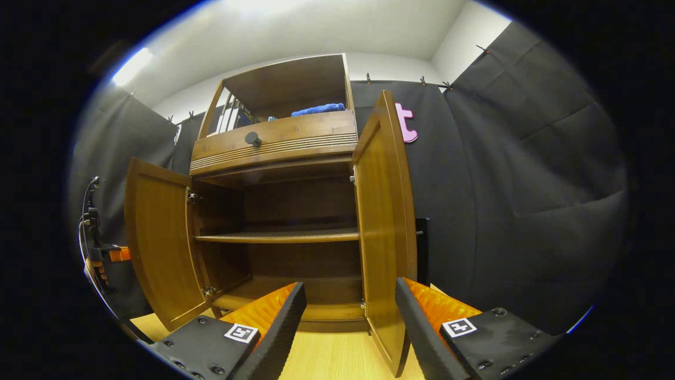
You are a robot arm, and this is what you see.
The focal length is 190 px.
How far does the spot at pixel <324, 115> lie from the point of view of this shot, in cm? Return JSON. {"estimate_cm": 51.8}
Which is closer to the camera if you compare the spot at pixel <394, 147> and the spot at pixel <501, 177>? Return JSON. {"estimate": "spot at pixel <394, 147>"}
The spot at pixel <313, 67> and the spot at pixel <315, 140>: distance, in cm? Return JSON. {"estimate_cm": 55.6}
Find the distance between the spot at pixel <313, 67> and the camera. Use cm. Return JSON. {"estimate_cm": 71.4}
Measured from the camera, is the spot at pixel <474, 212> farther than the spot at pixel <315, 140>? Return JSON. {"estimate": true}
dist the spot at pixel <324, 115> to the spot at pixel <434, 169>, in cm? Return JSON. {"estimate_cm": 70.0}
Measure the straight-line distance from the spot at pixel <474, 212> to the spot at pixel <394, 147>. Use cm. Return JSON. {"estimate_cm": 93.6}
